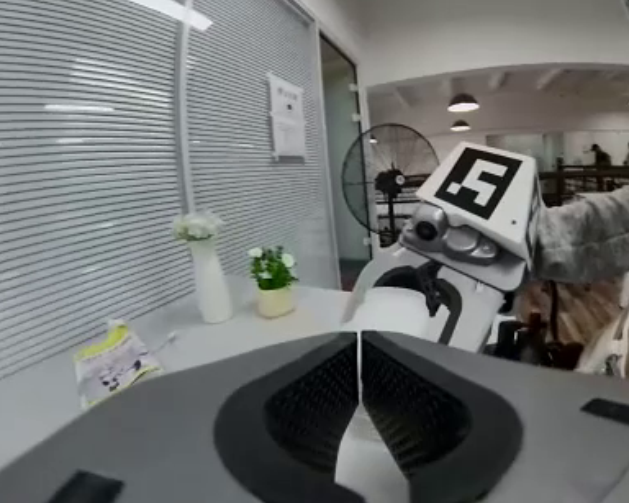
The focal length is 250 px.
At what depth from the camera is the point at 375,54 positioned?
223.7 cm

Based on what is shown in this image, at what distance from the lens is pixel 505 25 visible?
1.40 meters

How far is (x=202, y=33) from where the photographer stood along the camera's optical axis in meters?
0.82

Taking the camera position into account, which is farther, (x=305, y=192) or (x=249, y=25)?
(x=305, y=192)

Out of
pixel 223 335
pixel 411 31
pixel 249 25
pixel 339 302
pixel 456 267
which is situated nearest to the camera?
pixel 456 267

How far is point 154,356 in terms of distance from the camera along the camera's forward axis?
1.892 feet

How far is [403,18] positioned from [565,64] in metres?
1.92

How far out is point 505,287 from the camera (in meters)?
0.13

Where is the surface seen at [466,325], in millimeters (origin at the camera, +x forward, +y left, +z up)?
(139, -94, -51)

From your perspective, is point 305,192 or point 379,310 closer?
point 379,310

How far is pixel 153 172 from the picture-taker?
81.4 centimetres

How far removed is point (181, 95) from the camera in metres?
0.82

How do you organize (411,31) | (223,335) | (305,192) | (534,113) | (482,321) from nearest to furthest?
(482,321) → (223,335) → (305,192) → (411,31) → (534,113)

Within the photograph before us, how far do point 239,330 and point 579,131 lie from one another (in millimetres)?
4821

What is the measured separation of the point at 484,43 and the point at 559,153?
2.31m

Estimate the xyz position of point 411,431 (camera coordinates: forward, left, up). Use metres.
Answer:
(0.078, -0.032, -0.067)

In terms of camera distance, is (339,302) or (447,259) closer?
(447,259)

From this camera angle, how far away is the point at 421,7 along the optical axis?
69.36 inches

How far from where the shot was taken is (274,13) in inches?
45.23

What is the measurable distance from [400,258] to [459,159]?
95 millimetres

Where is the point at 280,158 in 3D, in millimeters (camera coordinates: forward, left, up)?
(1404, 212, 547)

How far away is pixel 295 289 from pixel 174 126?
2.542ft

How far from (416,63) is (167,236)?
112.24 inches
